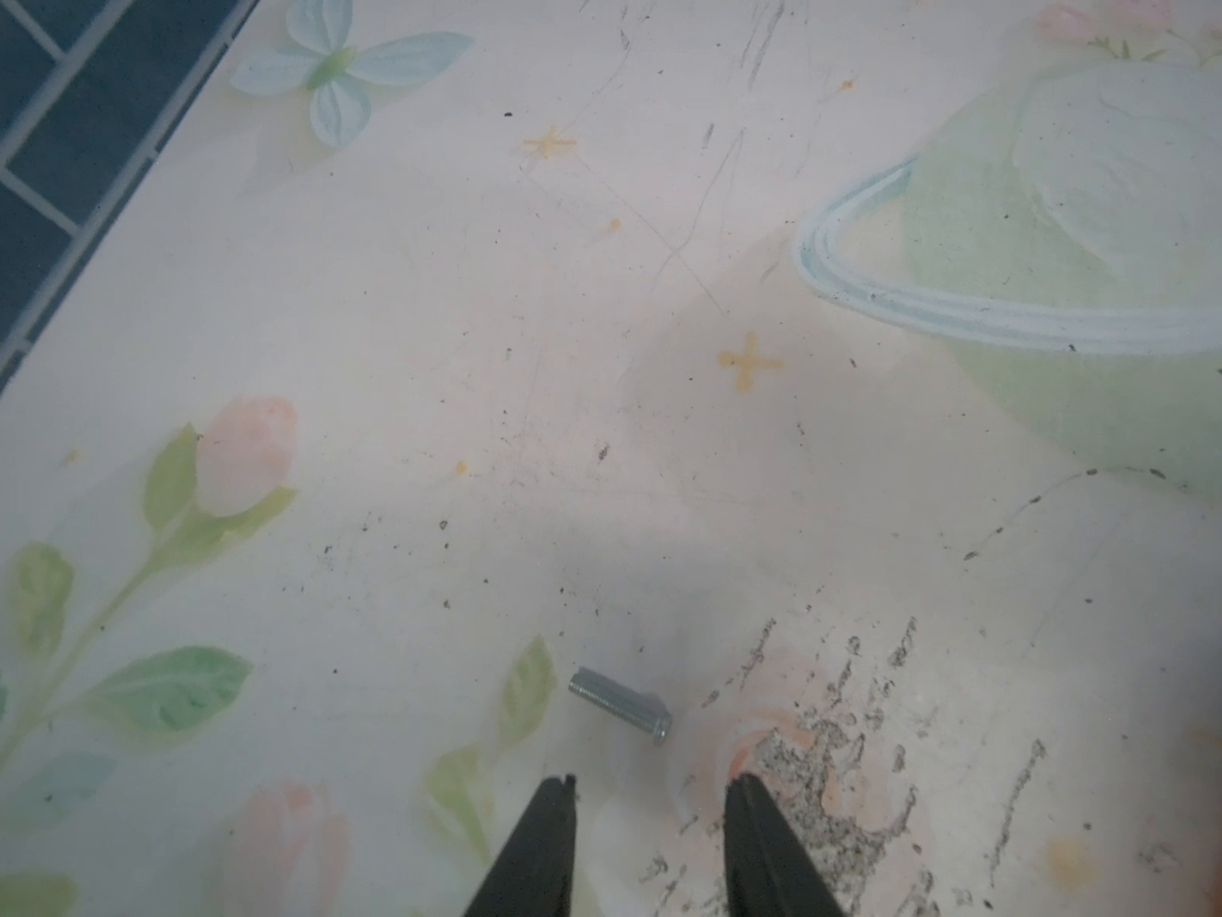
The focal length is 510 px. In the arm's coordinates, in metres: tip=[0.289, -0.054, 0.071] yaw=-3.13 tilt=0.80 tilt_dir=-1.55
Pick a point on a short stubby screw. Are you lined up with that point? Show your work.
Short stubby screw: pixel (620, 705)
Spot straight below the gripper: (650, 743)
Error right in the picture ≈ -0.009 m
Error up in the picture ≈ 0.010 m
Picture right, in the arm's axes = (cos(yaw), sin(yaw)) = (cos(-3.13), sin(-3.13)) = (-1.000, -0.012)
Picture up, in the arm's axes = (-sin(yaw), cos(yaw)) = (0.012, -1.000)
Move = error right · picture right + error up · picture up = -0.009 · (-1.000, -0.012) + 0.010 · (0.012, -1.000) = (0.009, -0.010) m
Goal = tip + move = (0.289, -0.054) + (0.009, -0.010) = (0.298, -0.064) m
Distance to move = √(0.009² + (-0.010)²) = 0.013 m
Lined up (within 0.02 m)? 0.013 < 0.02, so yes
